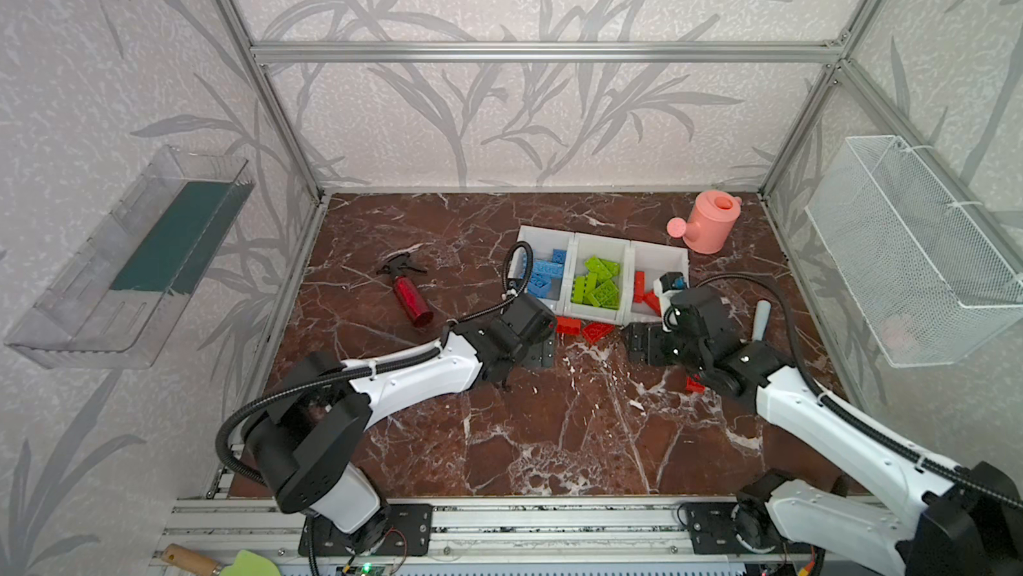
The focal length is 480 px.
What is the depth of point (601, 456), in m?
0.827
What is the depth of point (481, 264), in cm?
109.0
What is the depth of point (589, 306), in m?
0.967
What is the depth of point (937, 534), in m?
0.398
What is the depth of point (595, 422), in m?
0.863
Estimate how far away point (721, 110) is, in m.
1.101
